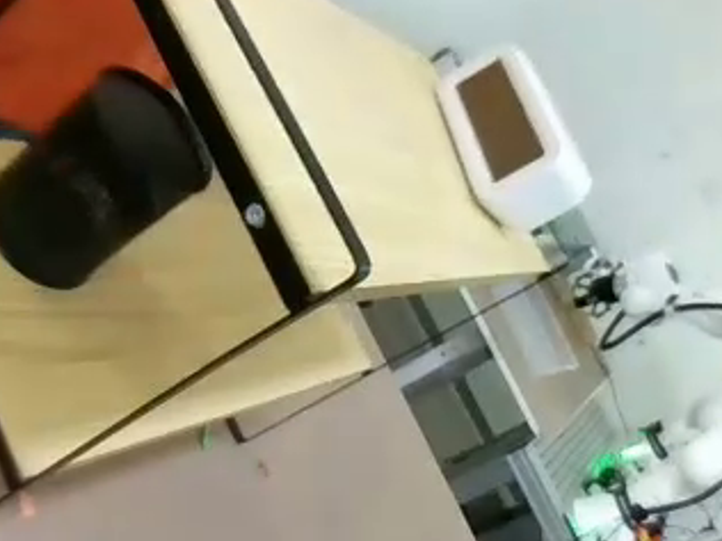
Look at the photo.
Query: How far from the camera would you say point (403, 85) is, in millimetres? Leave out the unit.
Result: 546
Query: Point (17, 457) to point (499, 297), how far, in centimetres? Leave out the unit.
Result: 184.2
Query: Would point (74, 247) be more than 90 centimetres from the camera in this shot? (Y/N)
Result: N
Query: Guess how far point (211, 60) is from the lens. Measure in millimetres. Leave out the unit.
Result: 307
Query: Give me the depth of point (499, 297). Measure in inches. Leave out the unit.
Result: 83.7
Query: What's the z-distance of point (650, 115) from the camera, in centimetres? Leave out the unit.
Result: 348.9
